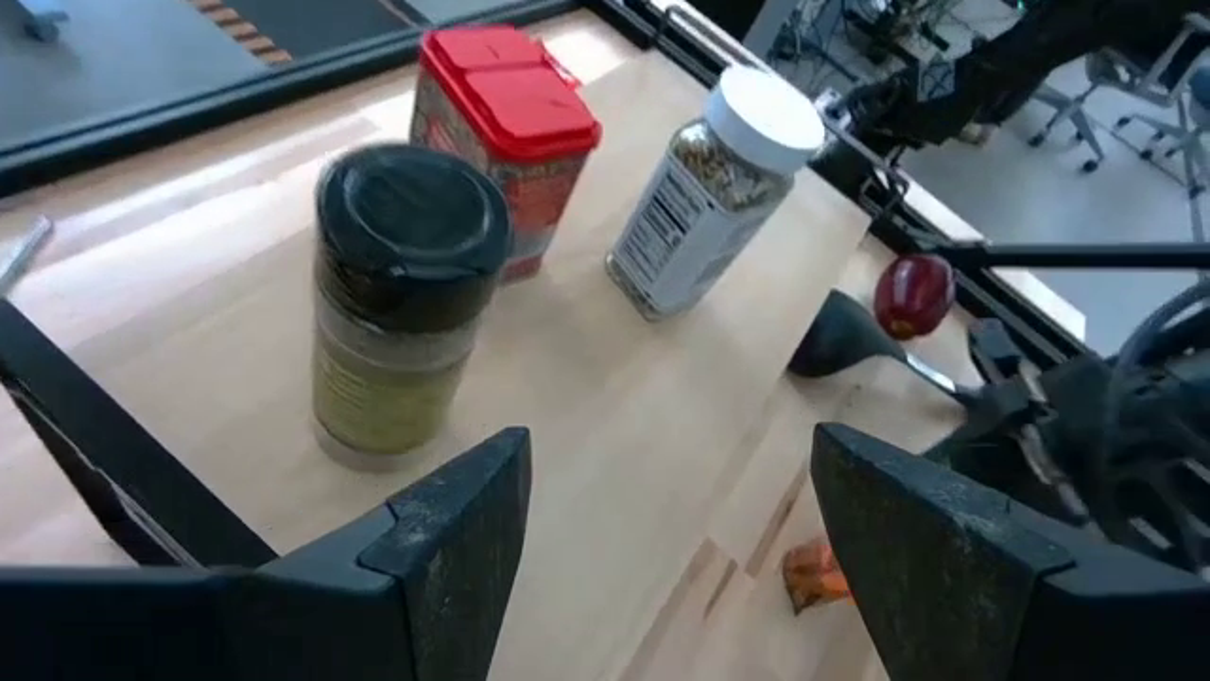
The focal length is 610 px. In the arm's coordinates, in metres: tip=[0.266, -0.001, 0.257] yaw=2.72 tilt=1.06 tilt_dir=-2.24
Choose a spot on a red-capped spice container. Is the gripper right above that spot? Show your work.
Red-capped spice container: pixel (501, 112)
Going straight down, the gripper lands at: (499, 613)
Offset right in the image ≈ -0.036 m
Offset up in the image ≈ 0.135 m
Image right, in the arm's axes = (cos(yaw), sin(yaw)) = (cos(2.72), sin(2.72)) = (-0.912, 0.409)
Image up, in the arm's axes = (-sin(yaw), cos(yaw)) = (-0.409, -0.912)
Move = offset right · image right + offset up · image up = -0.036 · (-0.912, 0.409) + 0.135 · (-0.409, -0.912) = (-0.022, -0.138) m
Goal = tip + move = (0.266, -0.001) + (-0.022, -0.138) = (0.244, -0.139) m
Distance to move = √((-0.022)² + (-0.138)²) = 0.140 m
Lined up (within 0.02 m)? 0.140 ≥ 0.02, so no
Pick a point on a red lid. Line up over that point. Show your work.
Red lid: pixel (494, 69)
Going straight down, the gripper lands at: (499, 613)
Offset right in the image ≈ -0.042 m
Offset up in the image ≈ 0.160 m
Image right, in the arm's axes = (cos(yaw), sin(yaw)) = (cos(2.72), sin(2.72)) = (-0.912, 0.409)
Image up, in the arm's axes = (-sin(yaw), cos(yaw)) = (-0.409, -0.912)
Move = offset right · image right + offset up · image up = -0.042 · (-0.912, 0.409) + 0.160 · (-0.409, -0.912) = (-0.027, -0.163) m
Goal = tip + move = (0.266, -0.001) + (-0.027, -0.163) = (0.239, -0.164) m
Distance to move = √((-0.027)² + (-0.163)²) = 0.165 m
Lined up to begin with (within 0.02 m)? 0.165 ≥ 0.02, so no
